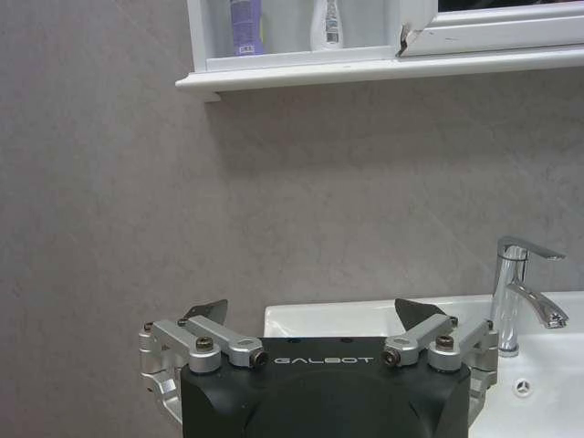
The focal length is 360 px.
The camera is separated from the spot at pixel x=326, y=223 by 24.9 in.
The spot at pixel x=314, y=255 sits 25.4 in from the camera.
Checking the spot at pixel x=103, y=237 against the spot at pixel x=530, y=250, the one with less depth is the spot at pixel x=530, y=250.
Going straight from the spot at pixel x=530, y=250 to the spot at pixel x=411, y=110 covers 10.9 in.
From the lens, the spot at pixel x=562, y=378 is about 21.3 in away.
